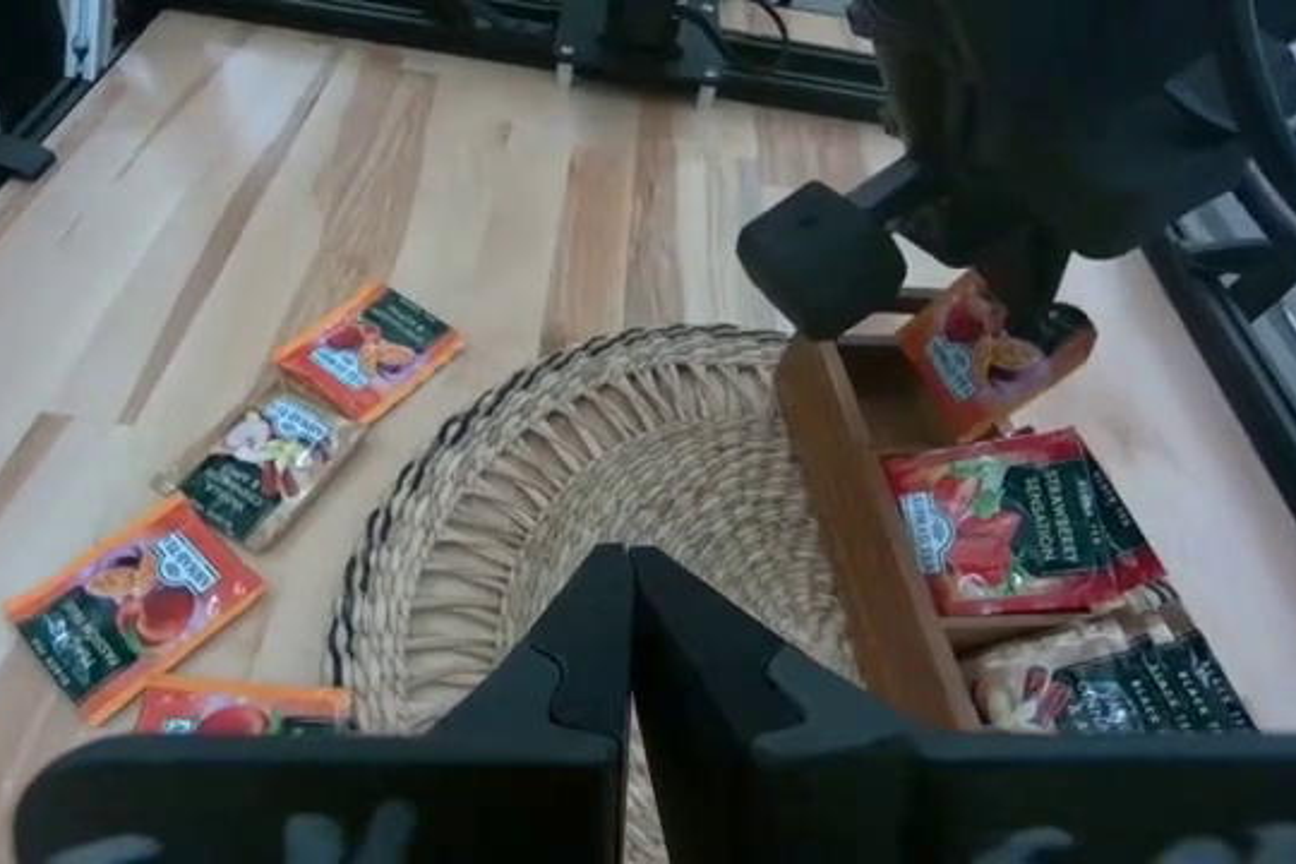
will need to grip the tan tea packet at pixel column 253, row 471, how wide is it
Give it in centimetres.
Around 7.3 centimetres
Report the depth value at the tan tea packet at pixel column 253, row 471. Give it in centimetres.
Around 34.4 centimetres
